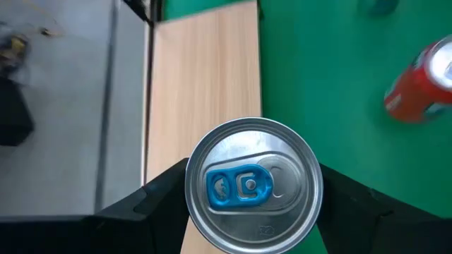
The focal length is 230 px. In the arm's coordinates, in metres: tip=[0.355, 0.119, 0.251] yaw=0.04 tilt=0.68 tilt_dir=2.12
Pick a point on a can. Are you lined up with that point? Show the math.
Can: pixel (251, 185)
Going straight down, the gripper lands at: (249, 168)
Offset right in the image ~ 0.009 m
Offset up in the image ~ -0.007 m
Image right, in the arm's axes = (cos(yaw), sin(yaw)) = (cos(0.04), sin(0.04)) = (0.999, 0.040)
Image up, in the arm's axes = (-sin(yaw), cos(yaw)) = (-0.040, 0.999)
Move = offset right * image right + offset up * image up = 0.009 * (0.999, 0.040) + (-0.007) * (-0.040, 0.999) = (0.009, -0.007) m
Goal = tip + move = (0.355, 0.119) + (0.009, -0.007) = (0.364, 0.112) m
Distance to move = sqrt(0.009**2 + (-0.007)**2) = 0.011 m
Lined up (within 0.02 m)? 0.011 < 0.02, so yes
